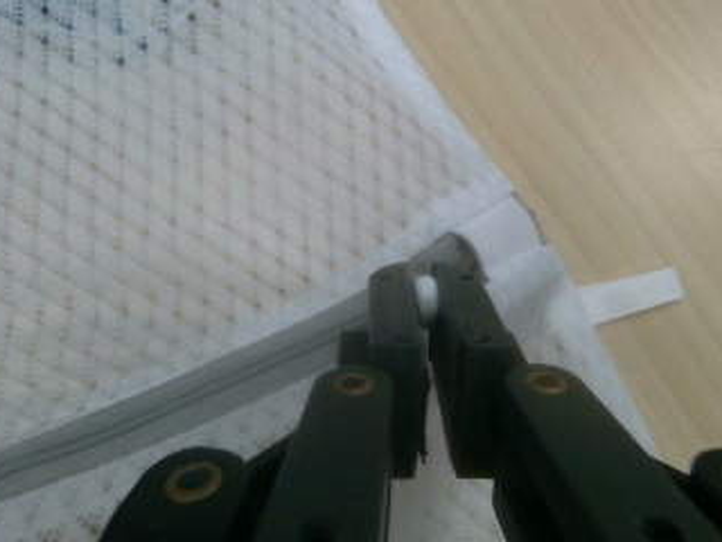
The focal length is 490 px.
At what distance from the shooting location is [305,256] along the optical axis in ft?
0.452

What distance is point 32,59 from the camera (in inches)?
5.48

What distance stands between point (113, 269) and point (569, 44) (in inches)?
6.46

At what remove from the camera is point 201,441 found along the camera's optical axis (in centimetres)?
10.7

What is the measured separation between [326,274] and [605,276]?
8.5 centimetres

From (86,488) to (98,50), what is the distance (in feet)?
0.382

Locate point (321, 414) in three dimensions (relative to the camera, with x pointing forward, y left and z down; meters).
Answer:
(0.063, 0.005, 0.018)

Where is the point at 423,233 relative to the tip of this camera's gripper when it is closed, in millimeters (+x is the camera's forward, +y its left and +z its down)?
(24, -5, -17)

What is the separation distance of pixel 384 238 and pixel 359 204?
0.013 m

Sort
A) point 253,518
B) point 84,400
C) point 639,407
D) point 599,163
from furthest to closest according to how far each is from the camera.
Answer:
point 599,163
point 639,407
point 84,400
point 253,518

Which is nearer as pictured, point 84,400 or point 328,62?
point 84,400

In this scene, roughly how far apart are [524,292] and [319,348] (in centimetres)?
5.5

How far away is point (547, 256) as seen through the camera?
0.144m

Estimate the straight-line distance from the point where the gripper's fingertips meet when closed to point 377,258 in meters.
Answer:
0.029

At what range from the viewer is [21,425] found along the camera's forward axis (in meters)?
0.119

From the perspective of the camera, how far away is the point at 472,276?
0.097m

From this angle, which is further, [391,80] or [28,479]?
[391,80]

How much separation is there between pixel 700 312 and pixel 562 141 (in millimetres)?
68

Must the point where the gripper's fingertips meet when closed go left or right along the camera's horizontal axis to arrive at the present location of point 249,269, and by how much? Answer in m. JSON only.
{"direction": "left", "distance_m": 0.042}

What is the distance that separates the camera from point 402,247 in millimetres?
136

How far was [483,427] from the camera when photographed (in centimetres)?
7.4

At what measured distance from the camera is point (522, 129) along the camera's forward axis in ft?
0.517

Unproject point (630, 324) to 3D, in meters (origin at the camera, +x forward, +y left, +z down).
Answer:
(0.144, -0.081, 0.016)

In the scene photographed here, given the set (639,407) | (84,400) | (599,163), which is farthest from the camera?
(599,163)

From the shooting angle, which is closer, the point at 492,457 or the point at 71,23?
the point at 492,457

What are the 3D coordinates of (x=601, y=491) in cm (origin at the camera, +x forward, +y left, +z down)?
(4.9, -2.4, 2.2)

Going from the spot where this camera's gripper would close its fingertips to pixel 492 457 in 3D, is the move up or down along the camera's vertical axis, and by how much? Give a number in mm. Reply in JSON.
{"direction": "down", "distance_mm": 22}
